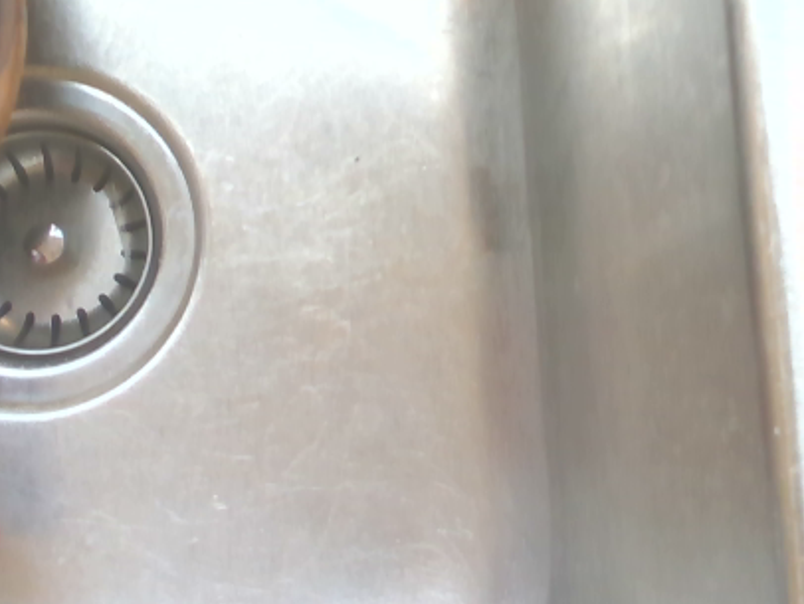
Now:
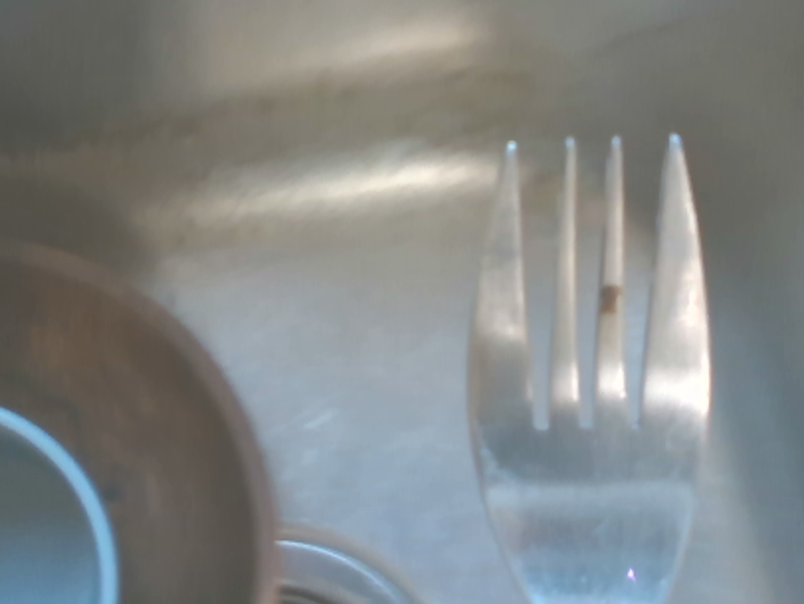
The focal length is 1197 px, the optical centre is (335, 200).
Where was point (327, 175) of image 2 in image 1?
out of view
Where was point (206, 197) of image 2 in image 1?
out of view
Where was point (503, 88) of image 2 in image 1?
out of view
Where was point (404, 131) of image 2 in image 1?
out of view
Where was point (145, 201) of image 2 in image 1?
out of view
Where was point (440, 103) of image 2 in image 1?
out of view
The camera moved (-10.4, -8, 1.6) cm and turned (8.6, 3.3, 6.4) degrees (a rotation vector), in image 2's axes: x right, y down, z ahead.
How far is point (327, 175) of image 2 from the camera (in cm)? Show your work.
In image 1: out of view, so can't triangulate
Depth by eye: about 42.8 cm
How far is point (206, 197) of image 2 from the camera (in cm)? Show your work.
In image 1: out of view, so can't triangulate
Depth by eye: about 42.5 cm
